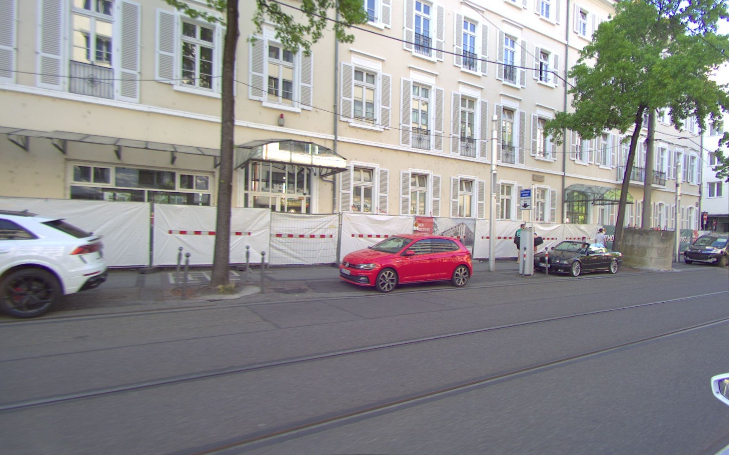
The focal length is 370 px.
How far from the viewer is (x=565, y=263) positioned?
1406cm

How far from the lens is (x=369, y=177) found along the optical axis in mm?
15895

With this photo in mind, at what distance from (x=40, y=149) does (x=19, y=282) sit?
5999mm

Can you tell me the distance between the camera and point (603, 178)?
81.3 ft

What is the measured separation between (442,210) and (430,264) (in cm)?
776

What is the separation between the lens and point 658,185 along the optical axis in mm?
28494

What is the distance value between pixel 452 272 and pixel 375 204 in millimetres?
5774

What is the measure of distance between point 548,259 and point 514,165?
751 cm

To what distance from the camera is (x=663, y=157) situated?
95.0 ft

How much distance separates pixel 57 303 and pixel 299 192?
339 inches

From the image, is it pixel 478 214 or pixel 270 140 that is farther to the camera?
pixel 478 214

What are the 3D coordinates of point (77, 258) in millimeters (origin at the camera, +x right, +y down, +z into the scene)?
(-5073, 470, 6539)

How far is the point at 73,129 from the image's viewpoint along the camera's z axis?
34.9ft

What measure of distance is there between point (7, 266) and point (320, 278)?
21.5 ft

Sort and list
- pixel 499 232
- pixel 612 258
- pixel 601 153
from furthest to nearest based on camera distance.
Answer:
1. pixel 601 153
2. pixel 499 232
3. pixel 612 258

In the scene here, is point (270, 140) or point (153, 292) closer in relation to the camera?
point (153, 292)

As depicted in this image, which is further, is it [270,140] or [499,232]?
[499,232]

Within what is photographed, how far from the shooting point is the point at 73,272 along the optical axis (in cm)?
651

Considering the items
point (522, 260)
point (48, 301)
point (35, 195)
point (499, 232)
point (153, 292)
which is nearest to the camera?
point (48, 301)

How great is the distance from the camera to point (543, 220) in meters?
20.1

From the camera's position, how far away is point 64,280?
252 inches

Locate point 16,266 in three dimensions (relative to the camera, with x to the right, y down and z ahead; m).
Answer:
(-5.88, 0.58, 6.27)

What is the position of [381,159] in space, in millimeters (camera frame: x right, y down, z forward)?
(611, -2930, 15968)
